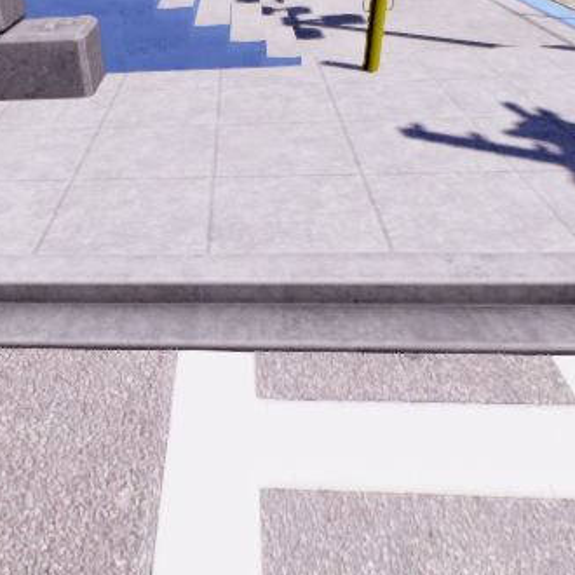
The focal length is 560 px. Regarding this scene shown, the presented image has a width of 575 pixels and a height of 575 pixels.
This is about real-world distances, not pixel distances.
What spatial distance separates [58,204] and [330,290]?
252 centimetres

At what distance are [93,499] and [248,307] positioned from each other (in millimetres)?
1662

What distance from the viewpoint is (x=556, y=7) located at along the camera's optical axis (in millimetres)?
10640

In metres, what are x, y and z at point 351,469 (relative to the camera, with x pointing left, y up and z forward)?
(-0.30, -0.96, 3.26)

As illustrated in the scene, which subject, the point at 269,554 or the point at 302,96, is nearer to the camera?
the point at 269,554

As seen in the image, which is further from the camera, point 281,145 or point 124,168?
point 281,145

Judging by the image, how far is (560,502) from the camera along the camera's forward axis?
10.6 ft

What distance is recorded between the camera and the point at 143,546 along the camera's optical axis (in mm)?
2823

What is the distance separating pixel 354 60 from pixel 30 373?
6.43 meters

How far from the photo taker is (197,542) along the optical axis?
2868 millimetres

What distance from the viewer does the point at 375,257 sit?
4.27m

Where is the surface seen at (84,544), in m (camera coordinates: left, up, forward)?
(1.02, -1.26, 2.79)

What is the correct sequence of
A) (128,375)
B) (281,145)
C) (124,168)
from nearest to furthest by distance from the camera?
(128,375) → (124,168) → (281,145)

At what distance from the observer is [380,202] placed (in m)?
4.91

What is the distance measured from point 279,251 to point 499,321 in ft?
5.07

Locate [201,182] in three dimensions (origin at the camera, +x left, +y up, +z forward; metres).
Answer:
(0.82, 1.00, 5.10)

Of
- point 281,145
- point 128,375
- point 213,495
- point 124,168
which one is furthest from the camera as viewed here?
point 281,145

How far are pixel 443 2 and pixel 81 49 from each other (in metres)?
7.80

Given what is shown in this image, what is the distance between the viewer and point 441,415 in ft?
11.8

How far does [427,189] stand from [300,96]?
8.20ft

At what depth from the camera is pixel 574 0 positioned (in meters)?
11.2

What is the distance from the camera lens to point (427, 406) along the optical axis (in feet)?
11.9

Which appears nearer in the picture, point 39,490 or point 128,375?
point 39,490
